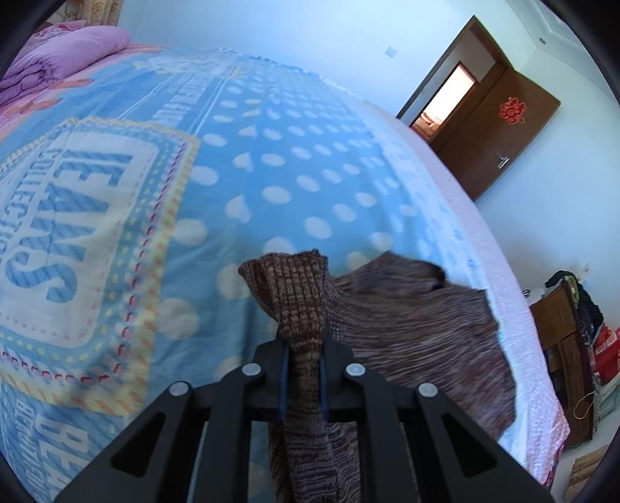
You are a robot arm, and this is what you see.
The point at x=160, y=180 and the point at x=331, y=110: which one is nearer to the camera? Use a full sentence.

Of the point at x=160, y=180 and the point at x=331, y=110, nearest the camera position is the point at x=160, y=180.

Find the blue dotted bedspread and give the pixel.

x=271, y=163

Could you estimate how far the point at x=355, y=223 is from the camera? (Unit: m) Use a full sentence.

The range from the camera to the point at x=355, y=223 is 0.279 meters.

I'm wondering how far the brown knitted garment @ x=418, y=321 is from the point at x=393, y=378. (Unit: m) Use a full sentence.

distance from the point at x=393, y=378 to the brown knitted garment @ x=418, y=321 is roughly 0.072 meters

